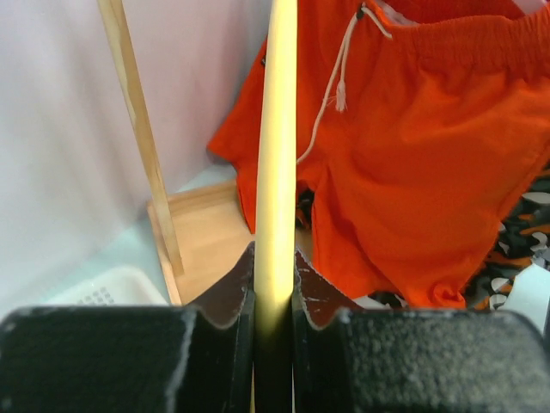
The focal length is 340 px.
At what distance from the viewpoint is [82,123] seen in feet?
1.448

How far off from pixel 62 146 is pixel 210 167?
1.114 ft

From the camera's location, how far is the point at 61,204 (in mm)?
478

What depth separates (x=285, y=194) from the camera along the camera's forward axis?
101mm

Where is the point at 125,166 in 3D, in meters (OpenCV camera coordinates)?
(-0.248, -0.070, 0.545)

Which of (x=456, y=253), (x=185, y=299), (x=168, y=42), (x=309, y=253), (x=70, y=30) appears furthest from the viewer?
(x=309, y=253)

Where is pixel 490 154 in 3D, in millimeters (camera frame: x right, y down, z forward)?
(221, -57, 347)

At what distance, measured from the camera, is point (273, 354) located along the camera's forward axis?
9.0 centimetres

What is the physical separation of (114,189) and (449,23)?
0.514 m

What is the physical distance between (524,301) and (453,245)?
309 millimetres

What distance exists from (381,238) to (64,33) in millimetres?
480

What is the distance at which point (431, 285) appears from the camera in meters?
0.500

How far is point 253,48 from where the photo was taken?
0.662 metres

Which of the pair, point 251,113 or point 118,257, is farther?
point 251,113

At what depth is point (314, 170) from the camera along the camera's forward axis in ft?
1.905

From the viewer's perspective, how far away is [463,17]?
0.352 m

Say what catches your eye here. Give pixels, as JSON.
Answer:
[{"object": "hanger", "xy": [277, 155]}]
